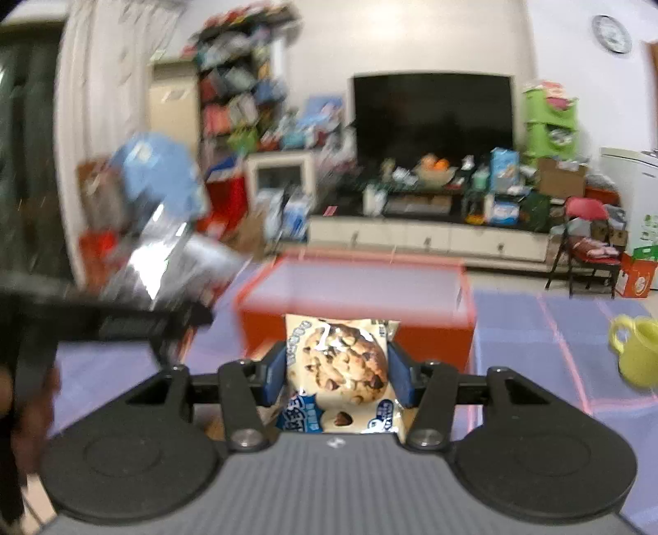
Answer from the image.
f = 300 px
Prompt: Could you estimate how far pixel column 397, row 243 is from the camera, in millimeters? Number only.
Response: 1654

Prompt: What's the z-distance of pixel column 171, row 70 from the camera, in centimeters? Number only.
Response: 185.7

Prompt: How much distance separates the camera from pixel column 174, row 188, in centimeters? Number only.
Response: 142.1

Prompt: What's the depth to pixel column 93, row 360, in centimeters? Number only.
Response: 40.1

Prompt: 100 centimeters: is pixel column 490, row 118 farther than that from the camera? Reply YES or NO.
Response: YES

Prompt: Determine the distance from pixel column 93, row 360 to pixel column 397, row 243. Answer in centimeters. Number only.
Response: 149.9

